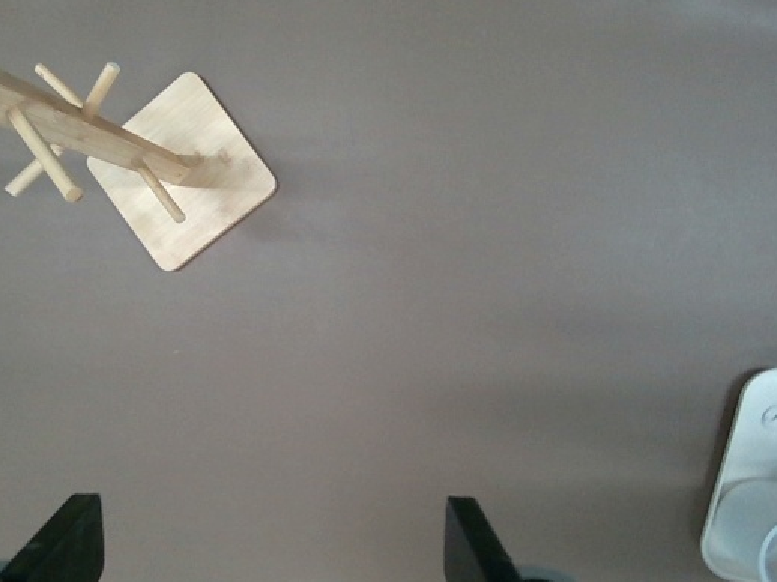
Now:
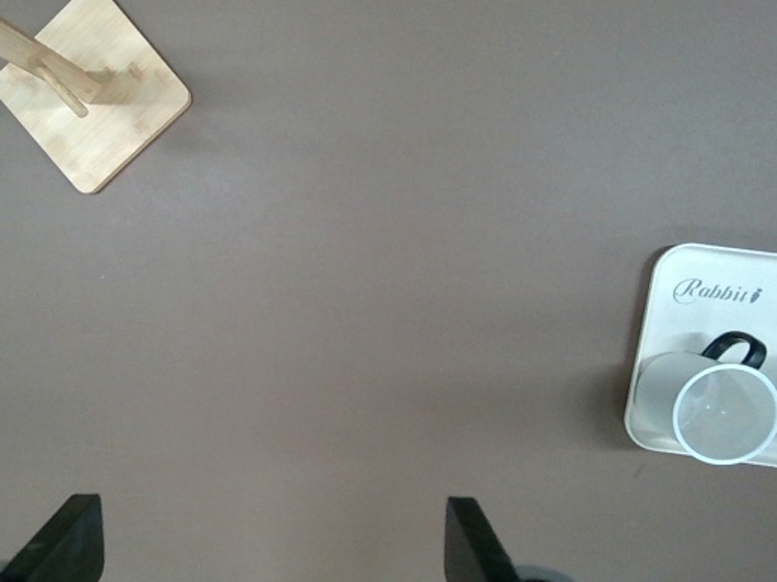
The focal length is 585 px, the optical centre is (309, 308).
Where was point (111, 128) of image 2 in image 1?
[197, 210]
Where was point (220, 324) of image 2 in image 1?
[288, 407]
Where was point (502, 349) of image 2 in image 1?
[573, 458]
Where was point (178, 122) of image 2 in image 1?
[261, 208]
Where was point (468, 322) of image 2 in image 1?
[539, 427]
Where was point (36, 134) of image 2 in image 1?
[125, 211]
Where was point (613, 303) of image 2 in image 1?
[695, 420]
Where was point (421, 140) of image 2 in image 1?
[504, 242]
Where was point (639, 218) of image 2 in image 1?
[728, 337]
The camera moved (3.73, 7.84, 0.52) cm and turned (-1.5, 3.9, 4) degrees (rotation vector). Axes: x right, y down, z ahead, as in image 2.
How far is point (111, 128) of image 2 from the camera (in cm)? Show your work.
In image 1: (197, 210)
Lens distortion: small
With the camera's turn undone = (197, 210) rotated by (1.5, -3.9, -4) degrees = (147, 202)
Shift in y = 202 − 128 = 74 px
Pixels from centre = 202 − 308 = -106 px
Depth = (focal length × move down − pixels from centre × move ahead) / shift = (585 × 7.84 − (-106) × 0.52) / 74 = (4586.4 − (-55.12)) / 74 = 4641.52 / 74 = 62.7 cm
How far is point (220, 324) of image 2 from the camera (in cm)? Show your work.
In image 1: (288, 407)
Lens distortion: small
With the camera's turn undone = (288, 407) rotated by (1.5, -3.9, -4) degrees = (255, 394)
Shift in y = 394 − 324 = 70 px
Pixels from centre = 394 − 308 = 86 px
Depth = (focal length × move down − pixels from centre × move ahead) / shift = (585 × 7.84 − 86 × 0.52) / 70 = (4586.4 − 44.72) / 70 = 4541.68 / 70 = 64.9 cm
